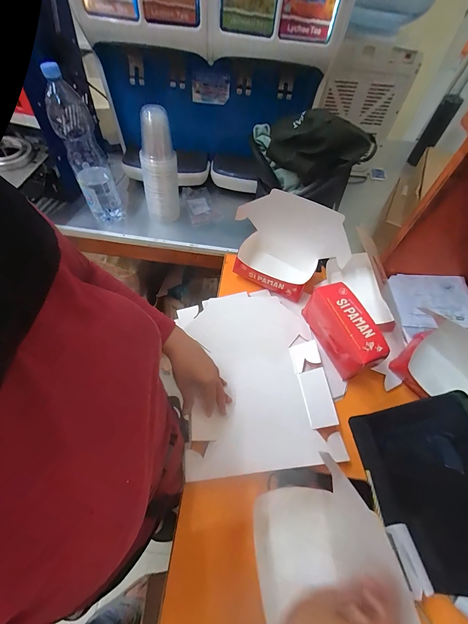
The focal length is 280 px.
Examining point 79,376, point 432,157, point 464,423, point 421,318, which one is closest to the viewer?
point 79,376

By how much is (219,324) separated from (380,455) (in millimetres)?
400

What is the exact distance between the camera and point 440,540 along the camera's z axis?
1.373 ft

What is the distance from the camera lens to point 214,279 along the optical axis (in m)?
1.376

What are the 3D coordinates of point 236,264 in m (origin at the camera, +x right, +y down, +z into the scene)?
(0.006, -0.113, 0.662)

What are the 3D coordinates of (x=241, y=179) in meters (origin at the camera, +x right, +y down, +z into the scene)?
(0.024, -0.403, 0.846)

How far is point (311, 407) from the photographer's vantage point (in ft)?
1.801

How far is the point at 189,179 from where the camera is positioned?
863mm

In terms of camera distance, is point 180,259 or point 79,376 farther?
point 180,259

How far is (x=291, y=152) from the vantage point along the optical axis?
596mm

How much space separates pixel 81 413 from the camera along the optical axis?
226 mm

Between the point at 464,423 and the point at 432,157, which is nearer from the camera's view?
the point at 464,423

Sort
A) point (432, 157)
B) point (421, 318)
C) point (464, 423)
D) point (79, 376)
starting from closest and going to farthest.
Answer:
point (79, 376) < point (464, 423) < point (421, 318) < point (432, 157)

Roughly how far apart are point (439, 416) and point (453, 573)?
0.698 ft

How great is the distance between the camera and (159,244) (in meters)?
0.779

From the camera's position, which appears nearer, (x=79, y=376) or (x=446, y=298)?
(x=79, y=376)

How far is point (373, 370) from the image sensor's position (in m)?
0.595

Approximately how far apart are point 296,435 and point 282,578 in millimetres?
203

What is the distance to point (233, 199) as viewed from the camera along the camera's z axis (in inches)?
34.75

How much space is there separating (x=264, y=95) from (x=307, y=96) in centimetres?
10.8

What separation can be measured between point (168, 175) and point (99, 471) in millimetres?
709

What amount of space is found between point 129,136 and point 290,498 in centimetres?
94.1

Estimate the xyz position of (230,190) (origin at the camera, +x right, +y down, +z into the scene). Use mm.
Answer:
(-12, -384, 879)
